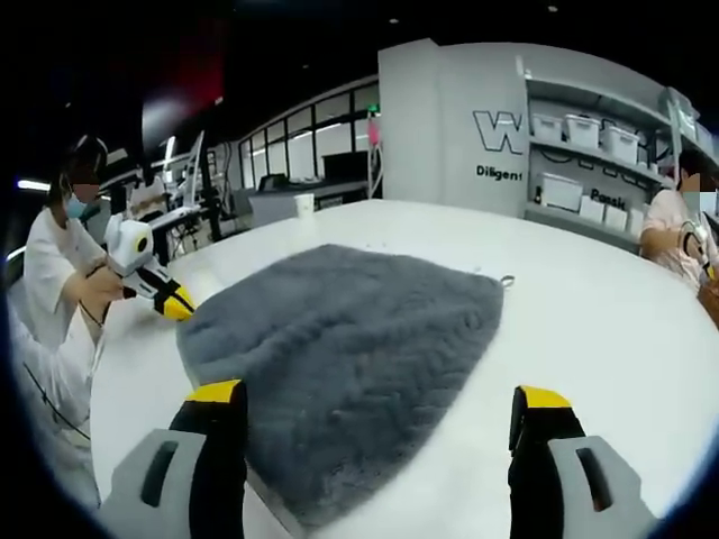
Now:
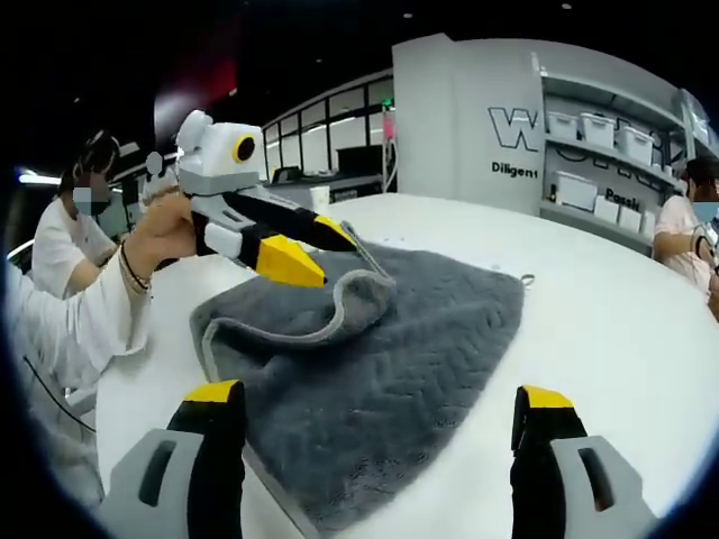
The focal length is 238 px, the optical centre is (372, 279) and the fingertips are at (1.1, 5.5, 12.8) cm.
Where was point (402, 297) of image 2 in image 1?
[382, 300]
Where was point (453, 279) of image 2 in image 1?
[432, 282]
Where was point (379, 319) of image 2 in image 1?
[358, 323]
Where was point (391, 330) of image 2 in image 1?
[370, 333]
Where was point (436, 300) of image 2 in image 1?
[415, 303]
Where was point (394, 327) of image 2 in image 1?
[373, 330]
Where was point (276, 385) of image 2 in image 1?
[259, 386]
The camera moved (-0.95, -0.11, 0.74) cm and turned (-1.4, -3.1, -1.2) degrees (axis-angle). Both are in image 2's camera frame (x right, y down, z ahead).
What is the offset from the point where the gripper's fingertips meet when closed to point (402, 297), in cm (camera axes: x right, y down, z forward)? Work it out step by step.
Match in image 1: (382, 300)
Lens distortion: small
With the camera's turn undone = (382, 300) rotated by (1.4, 3.1, 1.2) degrees = (395, 295)
Disparity in x = 395 - 402 = -7 px, too small to triangulate
Depth by eye ≈ 27.3 cm
Right of the camera = (x - centre x) * depth / focal length = (402 - 372) * 27.3 / 238 = 3.4 cm
Down from the camera = (y - centre y) * depth / focal length = (297 - 279) * 27.3 / 238 = 2.1 cm
From the fingertips = (right, down, depth) - fingertips = (3.4, 2.1, 27.3) - (1.1, 5.5, 12.8) = (2.3, -3.4, 14.5) cm
Between the fingers? no
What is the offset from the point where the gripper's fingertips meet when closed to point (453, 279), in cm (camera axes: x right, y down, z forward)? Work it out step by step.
Match in image 1: (432, 282)
Lens distortion: small
With the camera's turn undone = (432, 282) rotated by (1.4, 3.1, 1.2) degrees = (446, 278)
Disparity in x = 446 - 453 = -7 px, too small to triangulate
Depth by eye ≈ 29.2 cm
Right of the camera ≈ 10.3 cm
Down from the camera ≈ 0.0 cm
From the fingertips = (right, down, depth) - fingertips = (10.3, 0.0, 29.2) - (1.1, 5.5, 12.8) = (9.2, -5.5, 16.4) cm
Between the fingers? no
